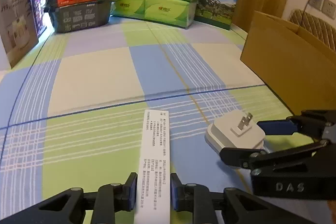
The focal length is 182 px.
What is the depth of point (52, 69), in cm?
29.7
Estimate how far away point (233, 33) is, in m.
0.49
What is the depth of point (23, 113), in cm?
22.6
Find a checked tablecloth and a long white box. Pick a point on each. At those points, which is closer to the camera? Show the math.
Checked tablecloth: pixel (99, 80), depth: about 27.9 cm
Long white box: pixel (155, 157), depth: about 14.8 cm
Depths: 14.8 < 27.9
Answer: long white box
